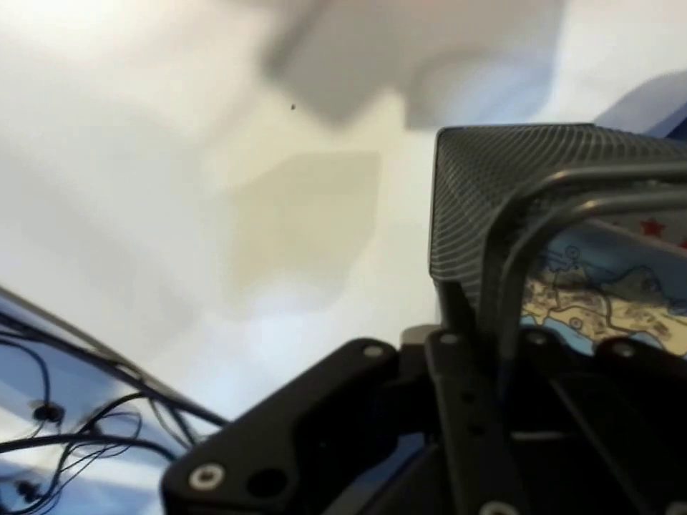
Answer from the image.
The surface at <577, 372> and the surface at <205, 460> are 7 cm apart.
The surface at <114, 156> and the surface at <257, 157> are 9 cm apart.
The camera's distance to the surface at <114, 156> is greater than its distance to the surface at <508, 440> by 26 cm.
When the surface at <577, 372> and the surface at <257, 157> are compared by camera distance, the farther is the surface at <257, 157>.
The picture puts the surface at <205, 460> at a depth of 9 cm.
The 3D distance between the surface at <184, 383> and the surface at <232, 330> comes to 7 cm.
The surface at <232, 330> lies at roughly 45 cm from the camera.
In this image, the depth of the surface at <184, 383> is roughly 47 cm.
